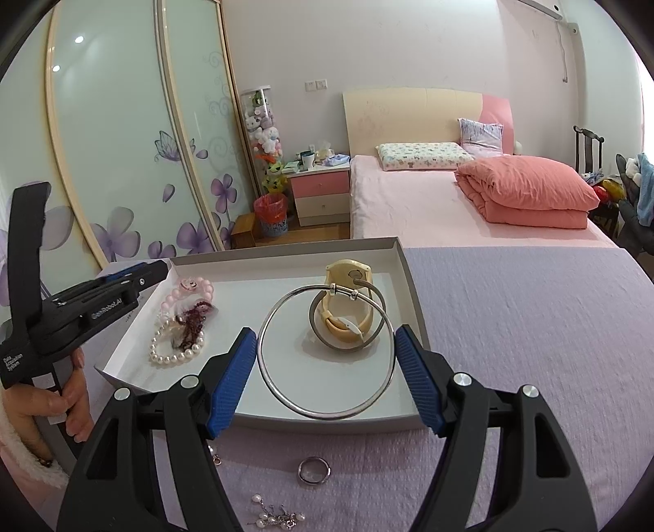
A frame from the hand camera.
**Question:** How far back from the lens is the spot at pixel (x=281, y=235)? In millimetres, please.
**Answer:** The spot at pixel (x=281, y=235) sits 1932 mm from the camera.

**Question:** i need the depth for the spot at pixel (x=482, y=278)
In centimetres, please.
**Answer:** The camera is separated from the spot at pixel (x=482, y=278) by 25.3 cm.

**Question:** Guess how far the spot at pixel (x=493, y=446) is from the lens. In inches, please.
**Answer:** From the lens, the spot at pixel (x=493, y=446) is about 4.5 in away.

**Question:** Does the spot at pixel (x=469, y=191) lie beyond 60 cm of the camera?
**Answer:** Yes

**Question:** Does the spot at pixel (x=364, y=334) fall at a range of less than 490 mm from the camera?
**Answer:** Yes

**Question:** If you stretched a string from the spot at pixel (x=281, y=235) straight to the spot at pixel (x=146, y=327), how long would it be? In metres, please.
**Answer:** The vector from the spot at pixel (x=281, y=235) to the spot at pixel (x=146, y=327) has a length of 1.710 m.

